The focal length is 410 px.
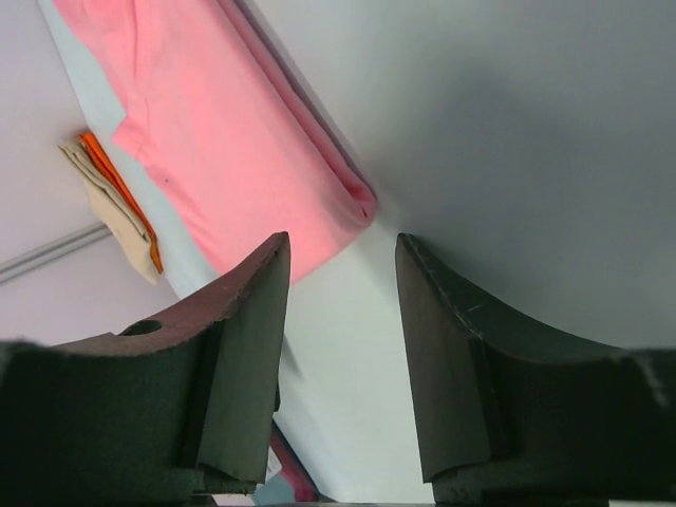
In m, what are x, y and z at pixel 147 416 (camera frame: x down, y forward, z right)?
(0.023, 0.053, -0.026)

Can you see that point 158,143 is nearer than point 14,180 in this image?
Yes

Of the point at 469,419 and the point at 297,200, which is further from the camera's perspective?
the point at 297,200

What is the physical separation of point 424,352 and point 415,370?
15 mm

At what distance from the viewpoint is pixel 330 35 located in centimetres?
15.4

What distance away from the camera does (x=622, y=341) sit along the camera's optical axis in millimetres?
111

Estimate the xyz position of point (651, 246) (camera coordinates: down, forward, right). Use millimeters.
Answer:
(2, 97, 70)

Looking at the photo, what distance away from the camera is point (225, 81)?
0.646ft

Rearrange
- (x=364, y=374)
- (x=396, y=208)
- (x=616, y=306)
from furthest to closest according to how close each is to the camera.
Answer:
(x=364, y=374) → (x=396, y=208) → (x=616, y=306)

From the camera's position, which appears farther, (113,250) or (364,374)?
(113,250)

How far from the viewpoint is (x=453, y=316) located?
3.41 inches

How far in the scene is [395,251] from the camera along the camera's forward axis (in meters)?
0.160

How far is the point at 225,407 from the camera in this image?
0.080 metres

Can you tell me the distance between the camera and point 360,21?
14.0cm

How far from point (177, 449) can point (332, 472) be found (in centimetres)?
36.6

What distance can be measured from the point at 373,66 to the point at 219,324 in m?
0.104

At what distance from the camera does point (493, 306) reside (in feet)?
0.298

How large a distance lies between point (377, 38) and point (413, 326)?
0.305ft

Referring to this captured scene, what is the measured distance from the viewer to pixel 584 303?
0.380 feet

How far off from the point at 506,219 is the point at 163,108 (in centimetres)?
23.1

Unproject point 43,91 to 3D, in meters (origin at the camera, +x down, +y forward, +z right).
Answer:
(-0.187, 0.536, -0.397)

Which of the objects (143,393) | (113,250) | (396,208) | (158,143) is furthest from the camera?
(113,250)

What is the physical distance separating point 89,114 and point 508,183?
62.5 cm
